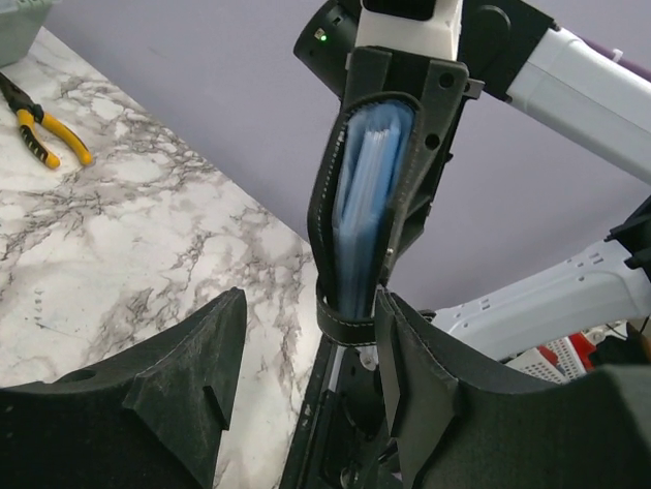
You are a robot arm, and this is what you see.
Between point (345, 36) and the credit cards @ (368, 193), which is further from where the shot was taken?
Point (345, 36) sits farther back.
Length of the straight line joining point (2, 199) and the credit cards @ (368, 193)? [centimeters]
Around 40.1 centimetres.
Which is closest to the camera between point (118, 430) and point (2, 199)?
Point (118, 430) is closer to the camera.
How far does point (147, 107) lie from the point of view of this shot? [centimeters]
About 67.3 centimetres from the camera.
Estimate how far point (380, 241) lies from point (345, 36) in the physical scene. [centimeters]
Roughly 21.1 centimetres.
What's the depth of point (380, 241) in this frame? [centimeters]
13.9 centimetres.
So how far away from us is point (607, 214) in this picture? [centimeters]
Somewhere near 62.2 centimetres.
